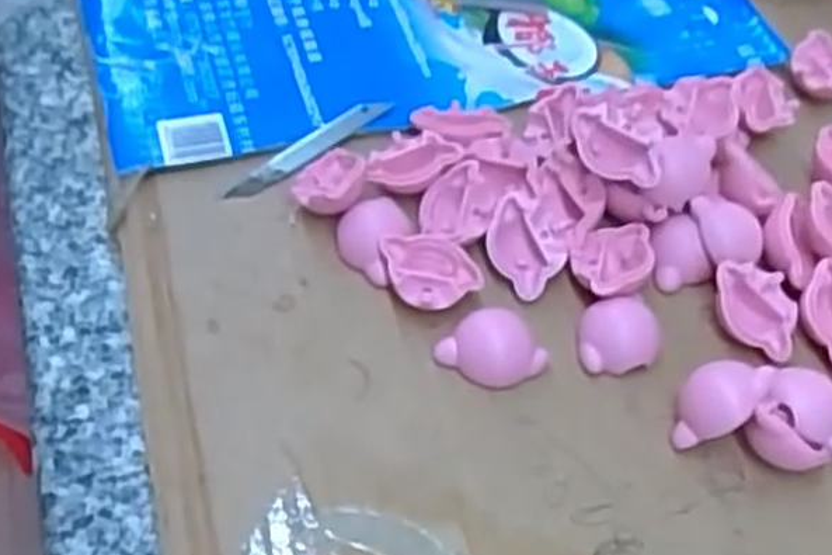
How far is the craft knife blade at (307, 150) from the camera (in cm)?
41.6
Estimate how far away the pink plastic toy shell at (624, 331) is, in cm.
36.5
